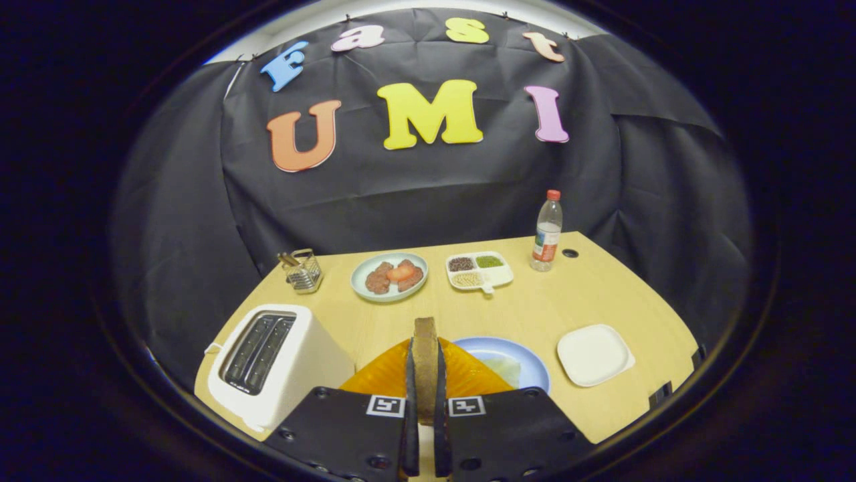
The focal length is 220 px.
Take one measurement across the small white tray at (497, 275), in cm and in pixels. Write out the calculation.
Actual span ≈ 16.9 cm
Opposite edges: (447, 275), (511, 270)
Span in the image = √((511 - 447)² + (275 - 270)²) = 64 px
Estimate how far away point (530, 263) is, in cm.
57.1
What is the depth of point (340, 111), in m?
0.585
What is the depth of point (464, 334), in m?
0.375
